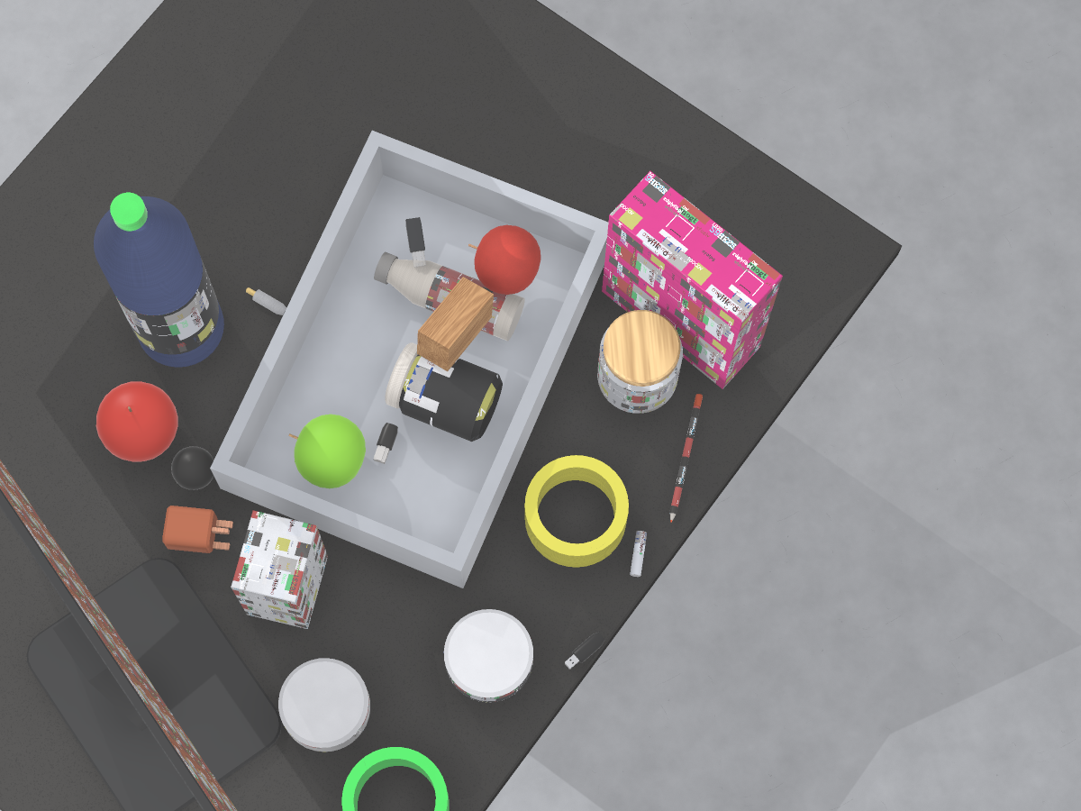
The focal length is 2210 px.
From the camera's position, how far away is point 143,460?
7.066 ft

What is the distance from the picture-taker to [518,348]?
2220mm

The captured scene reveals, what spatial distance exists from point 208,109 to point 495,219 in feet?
1.062

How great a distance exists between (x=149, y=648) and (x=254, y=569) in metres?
0.168

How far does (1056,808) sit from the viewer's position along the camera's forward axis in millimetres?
2700

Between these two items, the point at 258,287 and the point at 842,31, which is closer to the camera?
the point at 258,287

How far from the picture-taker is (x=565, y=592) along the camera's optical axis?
215.0cm

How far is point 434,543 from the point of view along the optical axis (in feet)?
7.088

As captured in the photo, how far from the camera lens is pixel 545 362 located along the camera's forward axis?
2.140 metres

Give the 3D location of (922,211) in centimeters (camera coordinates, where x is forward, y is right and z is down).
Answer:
(293.0, 50.5, -25.7)

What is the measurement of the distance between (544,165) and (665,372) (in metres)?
0.297

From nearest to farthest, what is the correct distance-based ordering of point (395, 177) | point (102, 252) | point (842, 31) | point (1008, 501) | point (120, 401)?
point (102, 252) → point (120, 401) → point (395, 177) → point (1008, 501) → point (842, 31)

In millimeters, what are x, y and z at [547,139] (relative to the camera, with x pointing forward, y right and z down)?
(2291, 7, -276)

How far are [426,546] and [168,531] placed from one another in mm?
255

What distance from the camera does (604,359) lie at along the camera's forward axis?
2.132m

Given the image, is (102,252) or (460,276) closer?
(102,252)

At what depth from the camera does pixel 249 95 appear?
2.303 meters
